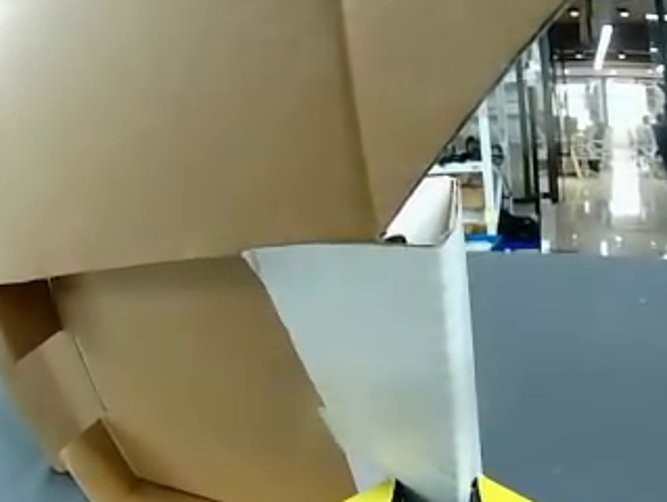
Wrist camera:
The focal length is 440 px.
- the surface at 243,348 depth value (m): 0.14
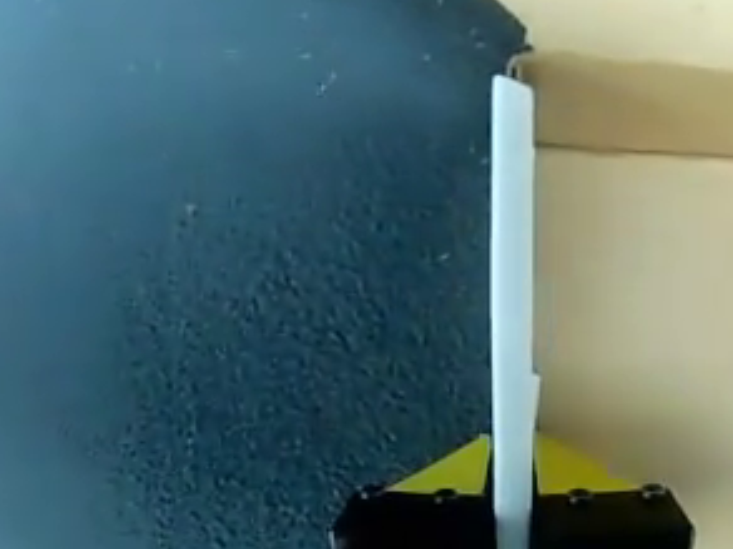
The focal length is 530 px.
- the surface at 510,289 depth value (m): 0.08
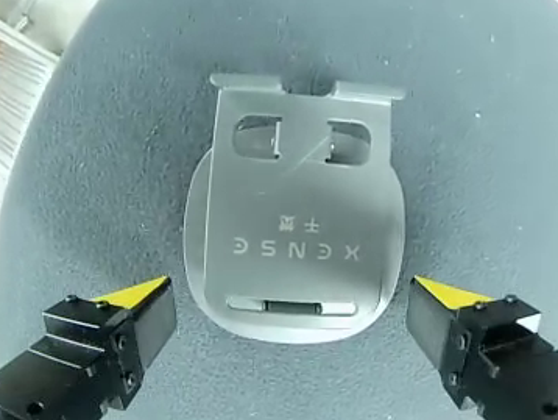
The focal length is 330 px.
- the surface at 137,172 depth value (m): 0.13
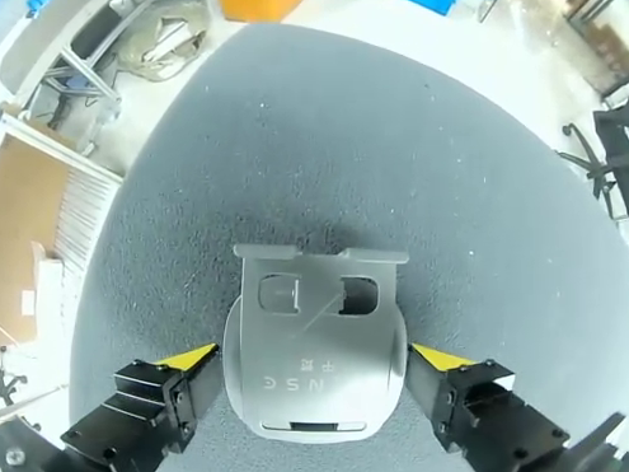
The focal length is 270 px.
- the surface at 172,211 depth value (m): 0.12
